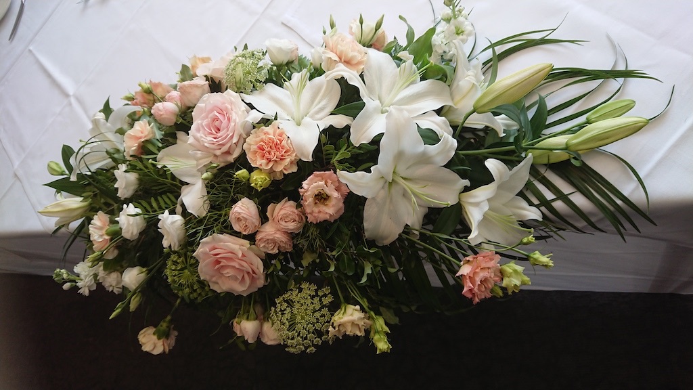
narrower than 90 mm, the peach carnation at x=271, y=151?
1) Yes
2) No
1
What is the Euclidean distance between the white lily flower at x=405, y=180 and the peach carnation at x=271, y=151?
1) 76 mm
2) 156 mm
3) 109 mm
2
Give the depth of the peach carnation at x=271, y=151 relative to the camera.
1) 630 mm
2) 887 mm
1
How wide is the pink rose bloom at x=220, y=126 where the fingers would close on it?
1) 83 mm
2) 642 mm
3) 325 mm
4) 165 mm
1
How long would the green unopened bud at x=511, y=87 be if I held it up to a ruler?
1) 25 mm
2) 65 mm
3) 40 mm
4) 105 mm
4
Tell me if the green unopened bud at x=511, y=87 would slide into a 19 mm opening without touching the sides.
1) Yes
2) No
2
